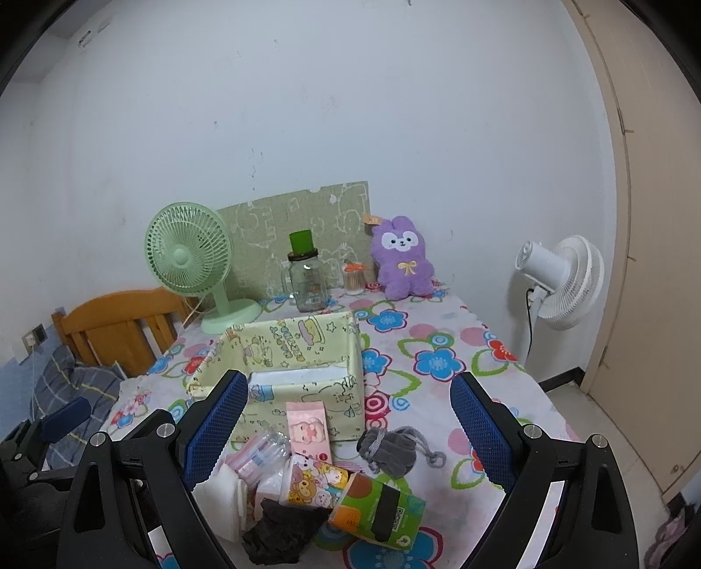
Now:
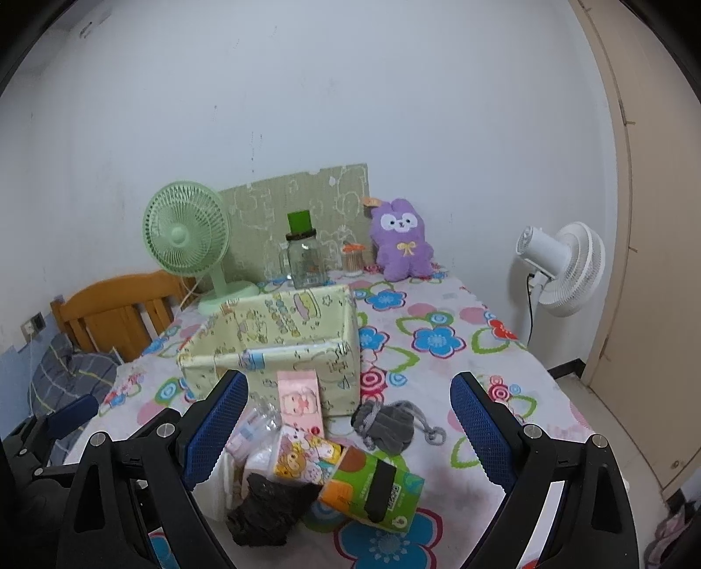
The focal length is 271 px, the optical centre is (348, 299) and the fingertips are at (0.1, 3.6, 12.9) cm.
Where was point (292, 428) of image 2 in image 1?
[302, 457]
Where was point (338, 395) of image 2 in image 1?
[344, 423]
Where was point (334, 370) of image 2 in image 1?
[341, 401]
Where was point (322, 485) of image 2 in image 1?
[332, 509]
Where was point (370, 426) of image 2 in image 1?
[375, 452]
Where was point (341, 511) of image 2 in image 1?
[349, 533]
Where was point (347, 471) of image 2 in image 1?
[355, 497]
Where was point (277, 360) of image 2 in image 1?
[286, 393]
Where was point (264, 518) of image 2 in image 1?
[278, 540]
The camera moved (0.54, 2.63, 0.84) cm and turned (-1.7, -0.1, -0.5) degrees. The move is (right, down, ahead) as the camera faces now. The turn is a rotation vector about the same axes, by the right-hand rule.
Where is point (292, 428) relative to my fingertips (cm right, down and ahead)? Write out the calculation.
In image 1: (302, 457)
Lens distortion: too large to triangulate
Estimated depth ≈ 21.2 cm
Right of the camera ≈ -4.8 cm
Down from the camera ≈ 11.2 cm
From the fingertips = (right, down, depth) − fingertips = (-4.8, 11.2, 21.2) − (0.1, 3.6, 12.9) = (-4.9, 7.6, 8.3) cm
Between the fingers? no
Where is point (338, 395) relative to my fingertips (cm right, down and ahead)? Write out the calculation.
In image 1: (344, 423)
Lens distortion: too large to triangulate
Estimated depth ≈ 26.6 cm
Right of the camera ≈ -1.0 cm
Down from the camera ≈ 9.8 cm
From the fingertips = (right, down, depth) − fingertips = (-1.0, 9.8, 26.6) − (0.1, 3.6, 12.9) = (-1.1, 6.2, 13.7) cm
Between the fingers? no
